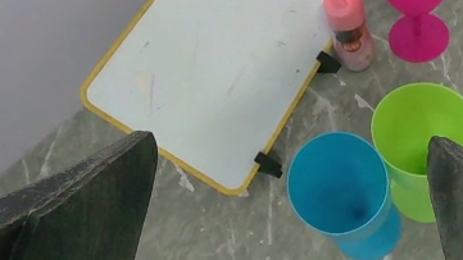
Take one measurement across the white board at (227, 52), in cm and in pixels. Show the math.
Real size: about 20.8 cm
Edge pixels: (147, 2), (298, 97)
Size in pixels = sqrt((298 - 147)^2 + (97 - 2)^2) = 178 px
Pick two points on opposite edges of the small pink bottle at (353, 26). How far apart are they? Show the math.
Real size: about 3.7 cm
Edge pixels: (334, 32), (366, 23)
Size in pixels = sqrt((366 - 334)^2 + (32 - 23)^2) = 33 px
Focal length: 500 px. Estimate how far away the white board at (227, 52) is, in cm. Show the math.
Depth = focal length * real size / size in pixels = 500 * 20.8 / 178 = 58.4 cm
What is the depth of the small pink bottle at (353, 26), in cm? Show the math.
Depth = focal length * real size / size in pixels = 500 * 3.7 / 33 = 56.1 cm
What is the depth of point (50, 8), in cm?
59.4
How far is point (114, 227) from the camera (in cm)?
11.8
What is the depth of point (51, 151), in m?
0.69
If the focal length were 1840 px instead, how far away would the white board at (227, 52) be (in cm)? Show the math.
Depth = focal length * real size / size in pixels = 1840 * 20.8 / 178 = 215.0 cm
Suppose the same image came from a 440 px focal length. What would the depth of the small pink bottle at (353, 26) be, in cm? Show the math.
Depth = focal length * real size / size in pixels = 440 * 3.7 / 33 = 49.3 cm
